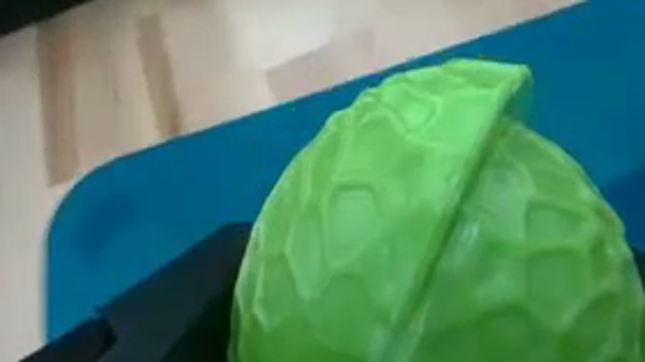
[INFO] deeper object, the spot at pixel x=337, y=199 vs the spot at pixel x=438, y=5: the spot at pixel x=438, y=5
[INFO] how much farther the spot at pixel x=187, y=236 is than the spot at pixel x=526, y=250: 5.1 inches
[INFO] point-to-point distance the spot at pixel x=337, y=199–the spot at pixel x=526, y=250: 0.8 inches
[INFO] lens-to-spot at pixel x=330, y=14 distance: 11.4 inches
